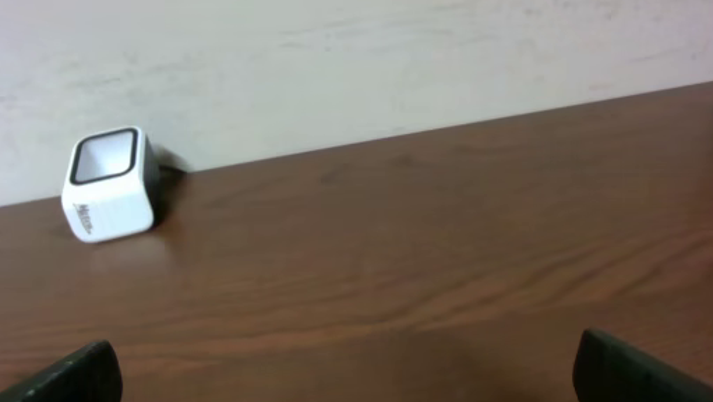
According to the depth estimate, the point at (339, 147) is 0.60 m from the camera.
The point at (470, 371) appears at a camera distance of 0.28 m.
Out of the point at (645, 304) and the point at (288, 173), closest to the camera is the point at (645, 304).
